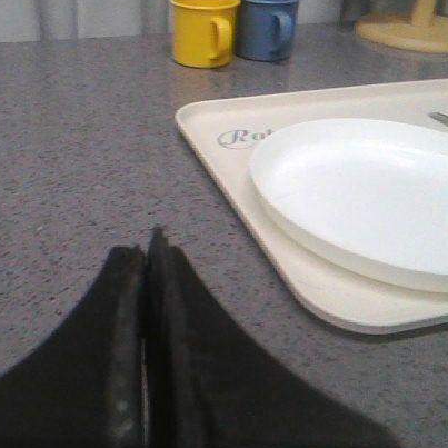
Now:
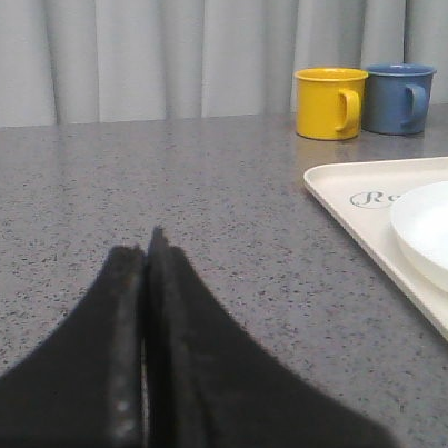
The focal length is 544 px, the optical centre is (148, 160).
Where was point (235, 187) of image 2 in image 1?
[110, 126]
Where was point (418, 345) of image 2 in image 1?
[268, 295]
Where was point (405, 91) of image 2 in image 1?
[273, 19]
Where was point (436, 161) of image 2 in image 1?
[297, 95]
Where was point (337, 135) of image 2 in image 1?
[210, 63]
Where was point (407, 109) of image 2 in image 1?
[275, 37]
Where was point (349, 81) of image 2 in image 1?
[221, 9]
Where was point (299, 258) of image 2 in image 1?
[168, 207]
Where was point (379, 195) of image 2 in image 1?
[245, 133]
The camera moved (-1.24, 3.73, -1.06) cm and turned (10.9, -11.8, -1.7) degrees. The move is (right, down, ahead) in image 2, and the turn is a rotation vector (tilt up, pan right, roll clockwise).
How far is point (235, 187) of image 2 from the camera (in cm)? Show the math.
In image 1: (110, 126)
Lens distortion: small
Corrected for the turn = (110, 126) rotated by (-10.9, 11.8, 1.7) degrees = (222, 231)
Shift in y = 231 - 187 = 44 px
Pixels from centre = 231 - 160 = 71 px
Depth = (focal length × move down - pixels from centre × move ahead) / shift = (544 × 3.73 - 71 × (-1.06)) / 44 = (2029.12 - (-75.26)) / 44 = 2104.38 / 44 = 47.8 cm
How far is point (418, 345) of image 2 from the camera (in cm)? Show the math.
In image 1: (268, 295)
Lens distortion: small
Corrected for the turn = (268, 295) rotated by (-10.9, 11.8, 1.7) degrees = (401, 433)
Shift in y = 433 - 345 = 88 px
Pixels from centre = 433 - 160 = 273 px
Depth = (focal length × move down - pixels from centre × move ahead) / shift = (544 × 3.73 - 273 × (-1.06)) / 88 = (2029.12 - (-289.38)) / 88 = 2318.5 / 88 = 26.3 cm
